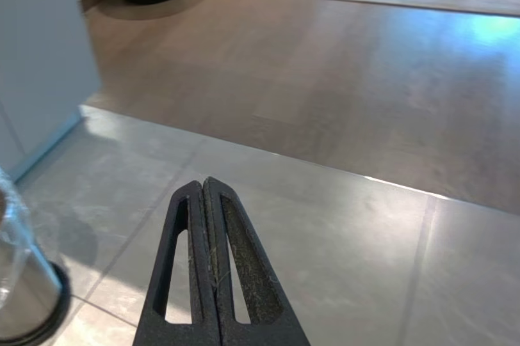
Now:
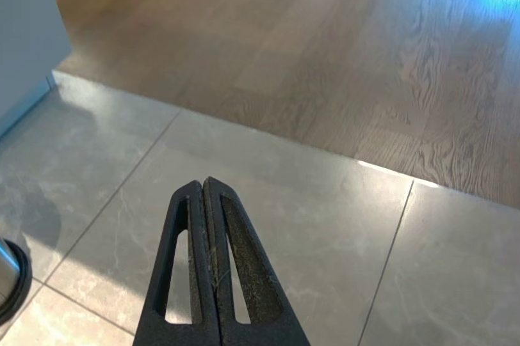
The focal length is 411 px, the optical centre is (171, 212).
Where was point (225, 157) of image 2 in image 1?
[252, 179]
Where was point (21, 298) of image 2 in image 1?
[63, 315]
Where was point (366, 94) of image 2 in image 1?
[380, 120]
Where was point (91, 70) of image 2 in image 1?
[116, 103]
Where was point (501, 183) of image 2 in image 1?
[517, 197]
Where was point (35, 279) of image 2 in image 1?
[75, 296]
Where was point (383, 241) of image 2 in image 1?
[412, 252]
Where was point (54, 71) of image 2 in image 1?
[82, 105]
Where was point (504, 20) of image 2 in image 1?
[500, 53]
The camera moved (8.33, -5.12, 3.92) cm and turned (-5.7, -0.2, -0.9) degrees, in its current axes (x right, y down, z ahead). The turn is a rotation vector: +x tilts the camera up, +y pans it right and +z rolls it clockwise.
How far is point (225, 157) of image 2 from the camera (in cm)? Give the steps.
In image 1: (252, 179)
Lens distortion: small
Corrected for the turn = (252, 179) rotated by (5.7, 0.2, 0.9) degrees = (255, 139)
Disparity in x = 255 - 225 = 30 px
Pixels from centre = 255 - 171 = 84 px
Depth = (focal length * move right - pixels from centre * move ahead) / disparity = (411 * 8.33 - 84 * 3.92) / 30 = (3423.63 - 329.28) / 30 = 3094.35 / 30 = 103.1 cm
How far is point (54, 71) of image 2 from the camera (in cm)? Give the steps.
In image 1: (82, 105)
Lens distortion: small
Corrected for the turn = (82, 105) rotated by (5.7, 0.2, 0.9) degrees = (83, 59)
Disparity in x = 83 - 54 = 29 px
Pixels from centre = 83 - 171 = -88 px
Depth = (focal length * move right - pixels from centre * move ahead) / disparity = (411 * 8.33 - (-88) * 3.92) / 29 = (3423.63 - (-344.96)) / 29 = 3768.59 / 29 = 130.0 cm
